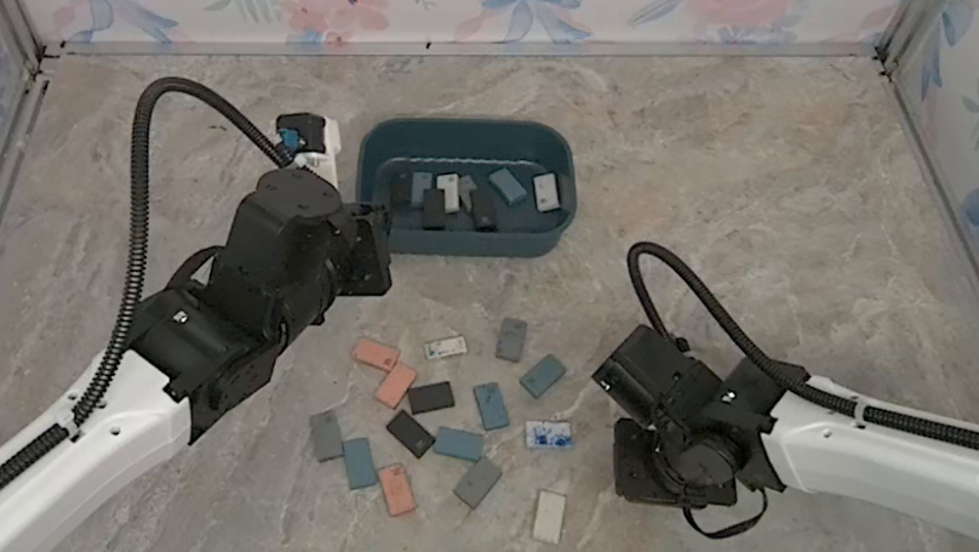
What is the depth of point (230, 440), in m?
0.890
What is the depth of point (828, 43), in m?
1.255
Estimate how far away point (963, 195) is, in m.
1.122
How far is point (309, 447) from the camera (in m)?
0.887
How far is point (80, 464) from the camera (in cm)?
48.0
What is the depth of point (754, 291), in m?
1.002
